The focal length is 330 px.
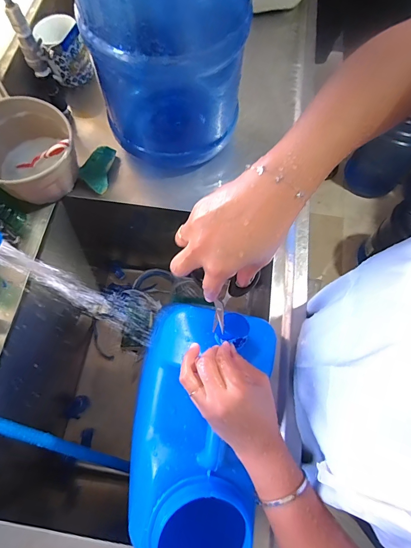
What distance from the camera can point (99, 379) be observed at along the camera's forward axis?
0.879 m

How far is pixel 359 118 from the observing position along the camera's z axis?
11.54 inches

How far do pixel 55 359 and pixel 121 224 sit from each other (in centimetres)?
42.9

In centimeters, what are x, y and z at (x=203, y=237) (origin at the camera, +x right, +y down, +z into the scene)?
(-0.2, -3.1, 28.3)

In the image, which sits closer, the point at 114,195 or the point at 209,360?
the point at 209,360

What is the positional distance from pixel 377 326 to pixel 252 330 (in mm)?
178

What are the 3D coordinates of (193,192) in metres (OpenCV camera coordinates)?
(-0.023, -0.160, 0.642)

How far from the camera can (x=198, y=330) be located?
413 mm

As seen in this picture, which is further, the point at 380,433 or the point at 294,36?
the point at 294,36

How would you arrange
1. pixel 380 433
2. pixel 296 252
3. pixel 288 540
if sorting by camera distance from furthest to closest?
pixel 296 252 → pixel 288 540 → pixel 380 433

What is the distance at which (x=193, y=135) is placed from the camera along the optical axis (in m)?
0.574

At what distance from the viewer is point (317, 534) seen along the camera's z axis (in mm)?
300

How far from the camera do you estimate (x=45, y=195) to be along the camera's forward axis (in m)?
0.600

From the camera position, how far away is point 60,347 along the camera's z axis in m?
0.834

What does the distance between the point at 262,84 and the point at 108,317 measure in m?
0.684

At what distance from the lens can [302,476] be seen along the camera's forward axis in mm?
329

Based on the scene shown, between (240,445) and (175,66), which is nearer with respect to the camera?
(240,445)

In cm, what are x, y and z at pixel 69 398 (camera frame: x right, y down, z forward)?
(-34.6, 31.7, 82.8)

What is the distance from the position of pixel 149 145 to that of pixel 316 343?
0.441 m

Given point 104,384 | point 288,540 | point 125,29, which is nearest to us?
point 288,540

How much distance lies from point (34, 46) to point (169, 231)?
0.577 m

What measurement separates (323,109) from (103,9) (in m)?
0.303

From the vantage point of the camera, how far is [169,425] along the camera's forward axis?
43.2 centimetres
